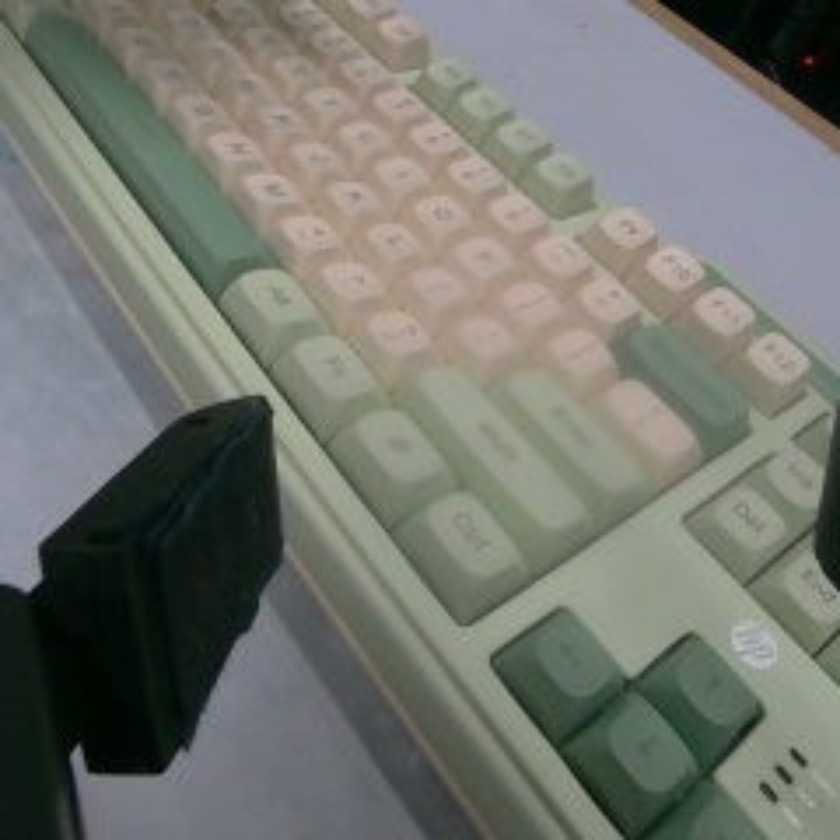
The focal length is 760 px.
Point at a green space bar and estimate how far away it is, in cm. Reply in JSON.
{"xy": [208, 236], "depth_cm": 17.6}
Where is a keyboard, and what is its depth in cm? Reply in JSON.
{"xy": [554, 407], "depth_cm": 17.1}
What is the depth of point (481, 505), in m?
0.150
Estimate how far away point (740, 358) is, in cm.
19.8
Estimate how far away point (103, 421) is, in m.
0.169
